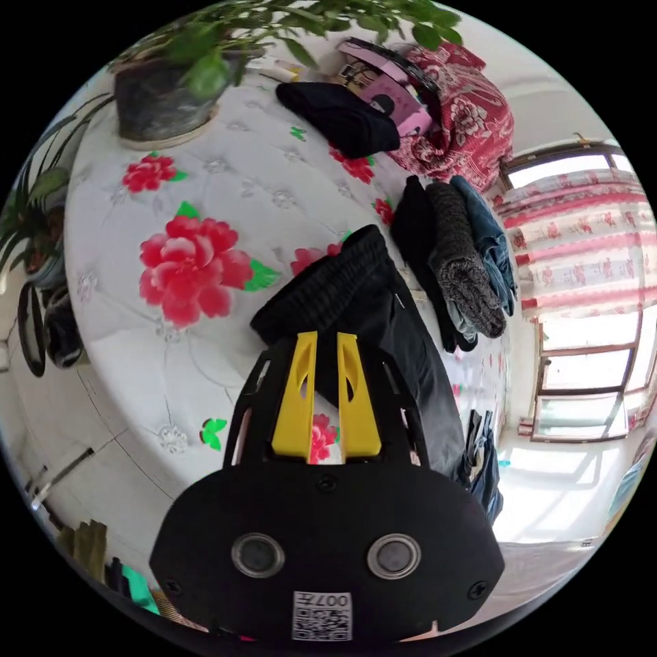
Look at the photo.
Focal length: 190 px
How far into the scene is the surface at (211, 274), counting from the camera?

200 mm

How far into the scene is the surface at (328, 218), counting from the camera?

306 mm

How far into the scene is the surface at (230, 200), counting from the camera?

212 mm

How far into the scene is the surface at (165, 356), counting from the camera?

163 mm

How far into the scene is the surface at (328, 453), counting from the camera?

274 mm

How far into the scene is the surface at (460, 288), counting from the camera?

379 mm

